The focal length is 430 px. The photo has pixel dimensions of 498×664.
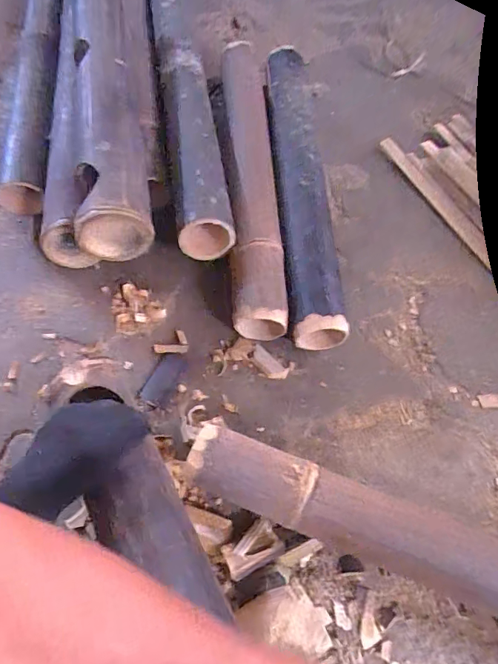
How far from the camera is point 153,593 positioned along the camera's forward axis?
0.236 metres

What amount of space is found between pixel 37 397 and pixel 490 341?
1.917ft

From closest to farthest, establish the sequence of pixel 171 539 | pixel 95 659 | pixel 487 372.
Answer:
1. pixel 95 659
2. pixel 171 539
3. pixel 487 372

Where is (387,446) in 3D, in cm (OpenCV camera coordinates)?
(16.5, 13.6, 50.8)

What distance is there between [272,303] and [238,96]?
46.5 cm

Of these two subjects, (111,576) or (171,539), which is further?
(171,539)

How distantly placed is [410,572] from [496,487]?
14.3 cm

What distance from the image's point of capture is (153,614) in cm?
22.8

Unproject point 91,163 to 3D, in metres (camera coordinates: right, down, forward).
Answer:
(-0.192, -0.206, 0.523)

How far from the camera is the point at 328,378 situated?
539 mm

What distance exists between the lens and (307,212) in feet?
1.842

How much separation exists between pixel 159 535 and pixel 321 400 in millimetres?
246

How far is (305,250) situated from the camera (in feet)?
1.757

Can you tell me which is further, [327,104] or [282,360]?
[327,104]

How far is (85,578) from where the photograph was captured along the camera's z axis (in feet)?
0.723

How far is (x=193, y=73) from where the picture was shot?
607 mm

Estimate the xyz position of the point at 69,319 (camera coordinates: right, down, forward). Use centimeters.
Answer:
(-23.9, -1.6, 57.0)

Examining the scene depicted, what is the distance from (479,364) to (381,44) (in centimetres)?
66.0

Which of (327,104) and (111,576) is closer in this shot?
(111,576)

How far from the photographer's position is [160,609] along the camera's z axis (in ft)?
0.759

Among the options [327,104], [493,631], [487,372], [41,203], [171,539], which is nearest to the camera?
[171,539]

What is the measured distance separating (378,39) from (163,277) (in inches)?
25.90

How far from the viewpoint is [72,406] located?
44.1 centimetres
